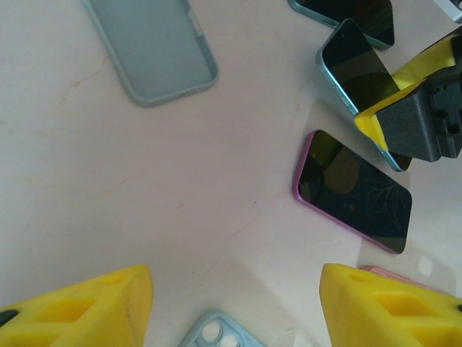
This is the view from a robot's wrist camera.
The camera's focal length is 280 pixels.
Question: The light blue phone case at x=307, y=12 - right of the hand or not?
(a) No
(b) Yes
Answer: (b)

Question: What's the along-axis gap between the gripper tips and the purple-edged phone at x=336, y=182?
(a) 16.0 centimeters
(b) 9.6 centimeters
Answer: (a)

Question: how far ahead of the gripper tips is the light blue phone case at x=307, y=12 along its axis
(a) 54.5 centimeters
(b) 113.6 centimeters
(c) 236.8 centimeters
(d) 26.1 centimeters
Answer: (d)

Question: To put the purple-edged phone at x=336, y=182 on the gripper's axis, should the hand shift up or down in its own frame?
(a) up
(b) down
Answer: (b)

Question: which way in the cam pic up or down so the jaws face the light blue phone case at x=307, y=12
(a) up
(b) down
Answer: (a)

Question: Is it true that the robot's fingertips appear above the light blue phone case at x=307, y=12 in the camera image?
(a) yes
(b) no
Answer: (b)

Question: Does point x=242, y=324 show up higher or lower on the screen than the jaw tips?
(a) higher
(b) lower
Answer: (b)

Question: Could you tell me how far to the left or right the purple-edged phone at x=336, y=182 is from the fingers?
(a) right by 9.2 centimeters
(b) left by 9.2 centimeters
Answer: (a)

